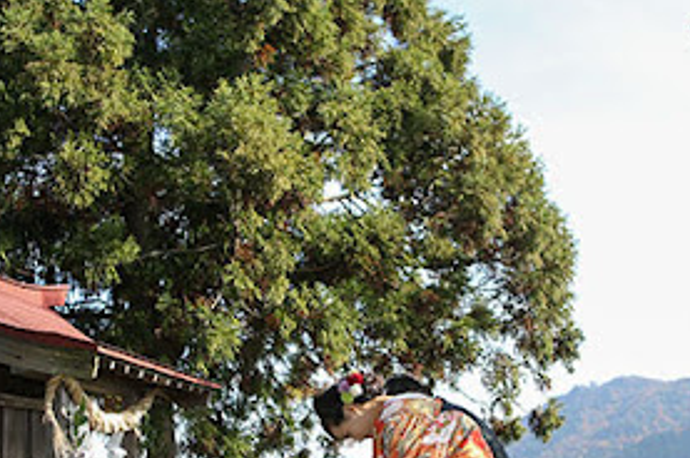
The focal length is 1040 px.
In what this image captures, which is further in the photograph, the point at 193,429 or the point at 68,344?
the point at 193,429

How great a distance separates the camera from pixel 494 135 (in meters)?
11.6

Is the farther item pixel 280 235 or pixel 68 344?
pixel 280 235

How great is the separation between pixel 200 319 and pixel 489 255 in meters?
3.82

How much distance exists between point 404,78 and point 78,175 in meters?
3.88

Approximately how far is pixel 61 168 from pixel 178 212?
1.31 metres

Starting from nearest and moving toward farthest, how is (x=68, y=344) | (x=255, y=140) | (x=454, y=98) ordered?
(x=68, y=344) < (x=255, y=140) < (x=454, y=98)

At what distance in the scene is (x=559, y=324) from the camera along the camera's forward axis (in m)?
11.7

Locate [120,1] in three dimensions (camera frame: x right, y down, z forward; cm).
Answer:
(-220, -222, 1053)

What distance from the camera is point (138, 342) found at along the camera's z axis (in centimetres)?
937

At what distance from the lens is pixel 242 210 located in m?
9.13

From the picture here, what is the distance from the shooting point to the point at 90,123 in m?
9.40

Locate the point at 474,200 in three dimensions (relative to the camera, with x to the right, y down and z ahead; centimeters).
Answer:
(136, -29, 1084)

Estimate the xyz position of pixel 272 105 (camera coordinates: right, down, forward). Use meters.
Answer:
(-0.64, -1.09, 9.50)

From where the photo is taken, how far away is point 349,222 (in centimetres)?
1037

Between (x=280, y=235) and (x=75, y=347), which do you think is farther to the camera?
(x=280, y=235)

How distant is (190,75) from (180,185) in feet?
5.05

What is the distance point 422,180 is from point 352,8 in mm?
1925

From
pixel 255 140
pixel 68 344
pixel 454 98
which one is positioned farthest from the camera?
pixel 454 98

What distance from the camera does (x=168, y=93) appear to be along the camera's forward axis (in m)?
9.55

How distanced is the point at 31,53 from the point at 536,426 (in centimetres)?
668

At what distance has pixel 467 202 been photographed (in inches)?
427

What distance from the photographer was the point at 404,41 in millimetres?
11978
